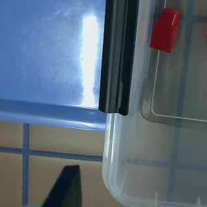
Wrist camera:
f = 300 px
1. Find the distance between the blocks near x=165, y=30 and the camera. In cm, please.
40.5 centimetres
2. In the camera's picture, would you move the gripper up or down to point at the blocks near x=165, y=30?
up
